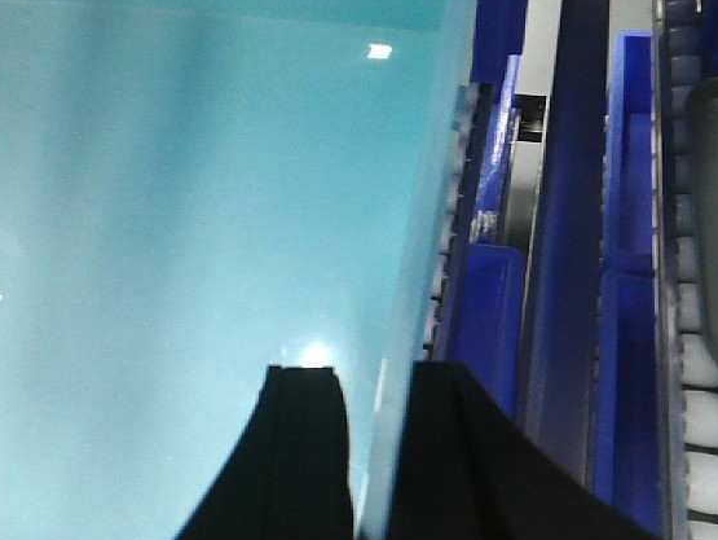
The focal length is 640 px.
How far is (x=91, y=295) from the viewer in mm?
217

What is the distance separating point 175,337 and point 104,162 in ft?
0.219

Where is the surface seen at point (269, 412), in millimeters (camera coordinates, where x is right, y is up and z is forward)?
(-14, -22, 101)

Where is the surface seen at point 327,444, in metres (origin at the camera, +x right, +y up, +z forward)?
(-0.005, -0.025, 0.095)

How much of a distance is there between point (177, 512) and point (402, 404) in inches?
5.47

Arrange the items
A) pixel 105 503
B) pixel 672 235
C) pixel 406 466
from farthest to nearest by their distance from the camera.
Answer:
1. pixel 672 235
2. pixel 105 503
3. pixel 406 466

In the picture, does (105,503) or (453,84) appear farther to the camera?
(105,503)

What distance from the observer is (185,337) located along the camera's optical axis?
0.696 feet

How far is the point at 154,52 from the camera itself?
8.80 inches

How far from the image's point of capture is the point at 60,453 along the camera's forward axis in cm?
21.2

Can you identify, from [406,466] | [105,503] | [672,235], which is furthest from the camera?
[672,235]

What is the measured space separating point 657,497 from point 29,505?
316mm

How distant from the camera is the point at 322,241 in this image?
0.697 feet

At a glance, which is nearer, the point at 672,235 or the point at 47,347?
the point at 47,347

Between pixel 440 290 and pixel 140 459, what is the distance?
0.238 meters

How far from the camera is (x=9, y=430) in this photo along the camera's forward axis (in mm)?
216

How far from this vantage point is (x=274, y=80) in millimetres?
215

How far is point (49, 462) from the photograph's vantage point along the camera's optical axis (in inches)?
8.32

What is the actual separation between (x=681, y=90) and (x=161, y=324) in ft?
1.535

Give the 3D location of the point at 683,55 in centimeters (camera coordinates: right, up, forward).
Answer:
(26.0, 17.2, 50.7)

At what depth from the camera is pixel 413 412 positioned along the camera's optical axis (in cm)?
10.3

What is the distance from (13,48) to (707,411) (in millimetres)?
387
